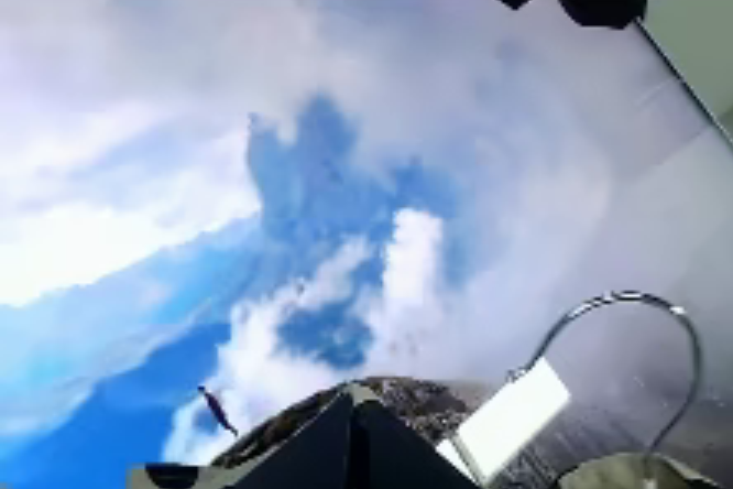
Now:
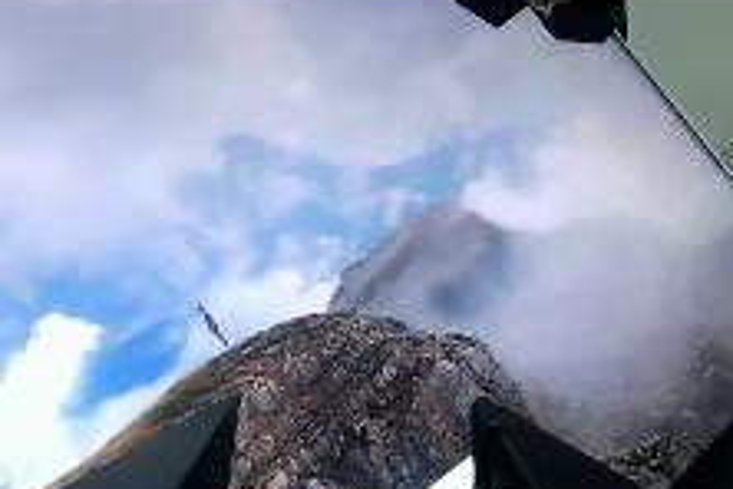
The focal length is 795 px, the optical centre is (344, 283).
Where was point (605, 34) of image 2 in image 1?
[629, 23]
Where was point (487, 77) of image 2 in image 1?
[512, 76]
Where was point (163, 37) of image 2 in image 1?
[144, 36]
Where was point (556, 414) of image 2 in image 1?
hidden
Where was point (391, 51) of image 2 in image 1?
[408, 47]
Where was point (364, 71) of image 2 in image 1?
[380, 72]
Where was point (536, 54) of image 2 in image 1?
[560, 47]
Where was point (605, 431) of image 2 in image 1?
out of view
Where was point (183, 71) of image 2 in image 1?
[170, 78]
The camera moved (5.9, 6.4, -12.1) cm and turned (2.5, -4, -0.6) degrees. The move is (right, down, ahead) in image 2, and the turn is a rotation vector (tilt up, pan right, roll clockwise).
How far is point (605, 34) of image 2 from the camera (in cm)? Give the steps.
Match in image 1: (629, 23)
Lens distortion: small
With the camera's turn undone = (629, 23) rotated by (-2.5, 4, 0.6) degrees = (692, 58)
Disparity in x = 692 − 605 = 87 px
Pixels from centre = 692 − 344 = 348 px
Depth = (focal length × move right − pixels from centre × move ahead) ÷ disparity = (795 × 5.9 − 348 × (-12.1)) ÷ 87 = (4690.5 − (-4210.8)) ÷ 87 = 8901.3 ÷ 87 = 102.3 cm
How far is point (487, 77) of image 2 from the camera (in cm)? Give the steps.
Match in image 1: (512, 76)
Lens distortion: small
With the camera's turn undone = (512, 76) rotated by (-2.5, 4, 0.6) degrees = (571, 111)
Disparity in x = 571 − 487 = 84 px
Pixels from centre = 571 − 344 = 227 px
Depth = (focal length × move right − pixels from centre × move ahead) ÷ disparity = (795 × 5.9 − 227 × (-12.1)) ÷ 84 = (4690.5 − (-2746.7)) ÷ 84 = 7437.2 ÷ 84 = 88.5 cm
